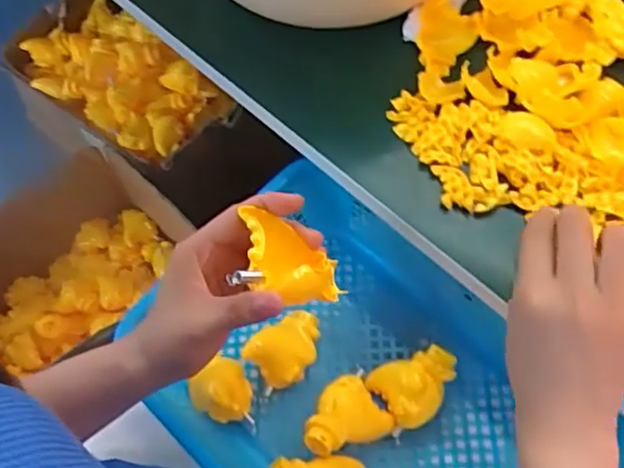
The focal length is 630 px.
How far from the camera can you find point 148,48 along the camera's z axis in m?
1.051

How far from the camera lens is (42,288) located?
1075mm

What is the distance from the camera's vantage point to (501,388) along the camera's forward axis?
0.527 metres

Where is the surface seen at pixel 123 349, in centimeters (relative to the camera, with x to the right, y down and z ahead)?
(-11.7, 7.2, 39.4)

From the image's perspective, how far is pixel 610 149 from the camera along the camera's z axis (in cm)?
47.9

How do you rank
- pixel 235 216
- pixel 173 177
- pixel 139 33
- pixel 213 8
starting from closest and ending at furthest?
1. pixel 235 216
2. pixel 213 8
3. pixel 173 177
4. pixel 139 33

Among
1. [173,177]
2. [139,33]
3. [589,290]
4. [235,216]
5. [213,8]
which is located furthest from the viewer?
[139,33]

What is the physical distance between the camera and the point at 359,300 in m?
0.588

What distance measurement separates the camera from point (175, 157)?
981 mm

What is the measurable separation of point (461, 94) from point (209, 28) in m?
0.231

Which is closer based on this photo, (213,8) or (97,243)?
(213,8)

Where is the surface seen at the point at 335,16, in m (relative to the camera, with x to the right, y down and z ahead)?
(0.020, -0.184, 0.535)

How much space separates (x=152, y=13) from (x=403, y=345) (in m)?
0.379

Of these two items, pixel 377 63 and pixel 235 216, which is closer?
pixel 235 216

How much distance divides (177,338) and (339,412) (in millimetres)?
174

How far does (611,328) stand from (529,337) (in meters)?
0.039

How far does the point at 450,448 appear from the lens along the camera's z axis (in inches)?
20.15

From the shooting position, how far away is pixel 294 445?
0.525m

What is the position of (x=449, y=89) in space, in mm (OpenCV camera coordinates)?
(110, -115, 505)

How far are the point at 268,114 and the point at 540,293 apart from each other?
0.290 meters

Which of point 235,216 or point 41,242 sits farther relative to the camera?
point 41,242

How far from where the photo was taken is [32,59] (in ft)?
3.633

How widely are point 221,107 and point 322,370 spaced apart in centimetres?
59.1
